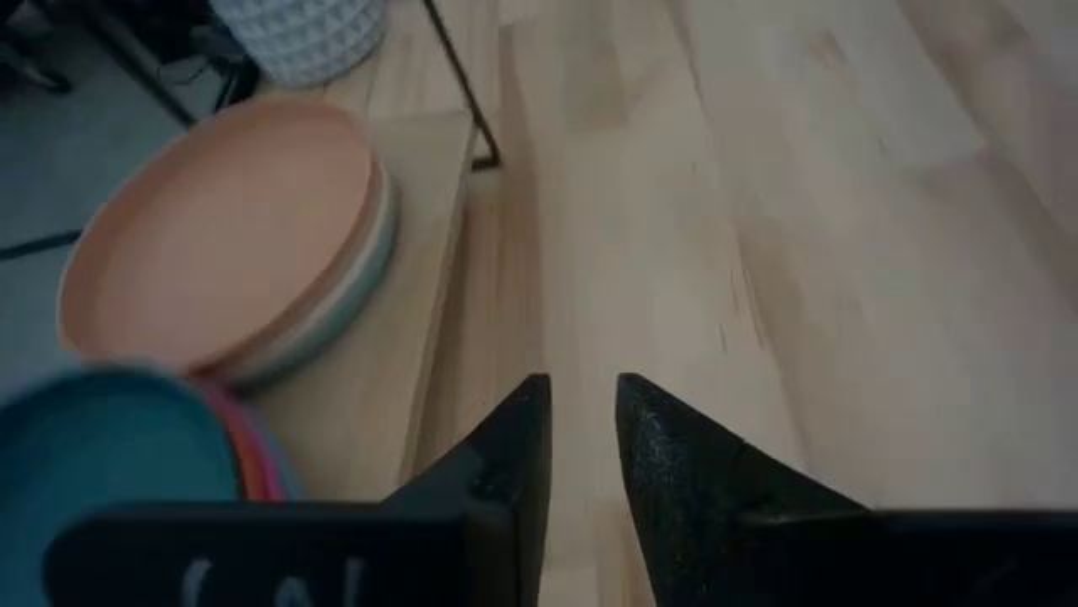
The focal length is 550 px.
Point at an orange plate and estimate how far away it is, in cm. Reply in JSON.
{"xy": [211, 253], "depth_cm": 28.0}
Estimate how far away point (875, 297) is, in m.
0.25
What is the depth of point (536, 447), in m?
0.08
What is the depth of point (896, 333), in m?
0.24
